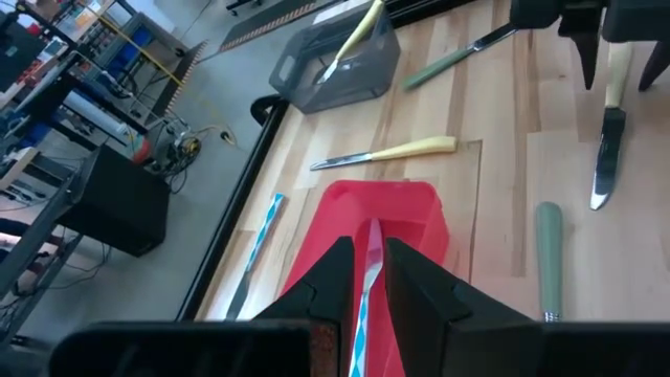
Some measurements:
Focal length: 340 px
Which sideways direction should the gripper take to stay clear of the glossy red bin seen at x=419, y=214?
A) left B) right
A)
In the picture, does the path from the blue-handled utensil seen at x=366, y=283 to the glossy red bin seen at x=419, y=214 go down or up?
A) down B) up
B)
fingertips past the blue-handled utensil seen at x=366, y=283 after moving the gripper 80 millimetres forward?
A) No B) Yes
A)
